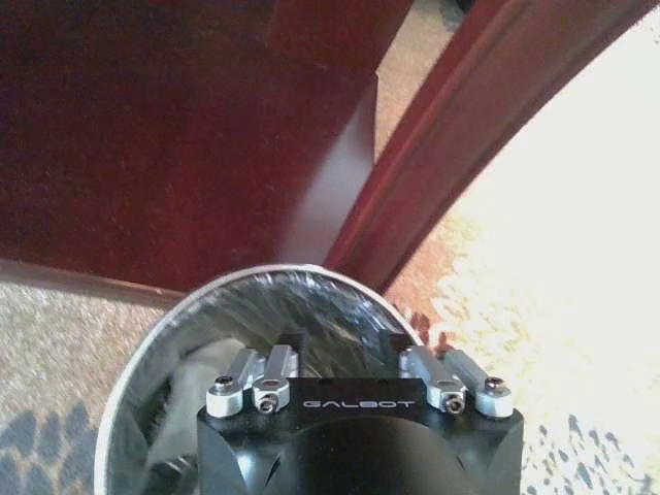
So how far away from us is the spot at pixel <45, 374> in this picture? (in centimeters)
approximately 44.2 cm
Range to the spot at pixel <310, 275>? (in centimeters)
approximately 30.2 cm
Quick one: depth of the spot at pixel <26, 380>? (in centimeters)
approximately 43.4 cm
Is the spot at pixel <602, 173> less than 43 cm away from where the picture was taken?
no
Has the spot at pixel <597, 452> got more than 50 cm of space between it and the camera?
yes
